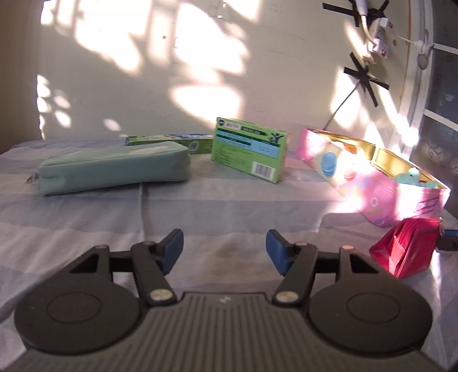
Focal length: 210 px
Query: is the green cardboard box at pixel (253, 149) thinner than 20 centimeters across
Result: Yes
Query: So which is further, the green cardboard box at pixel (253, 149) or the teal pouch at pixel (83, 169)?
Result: green cardboard box
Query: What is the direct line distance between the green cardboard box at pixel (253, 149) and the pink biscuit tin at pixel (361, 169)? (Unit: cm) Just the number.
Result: 18
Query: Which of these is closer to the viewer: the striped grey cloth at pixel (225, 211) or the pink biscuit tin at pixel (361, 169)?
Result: striped grey cloth
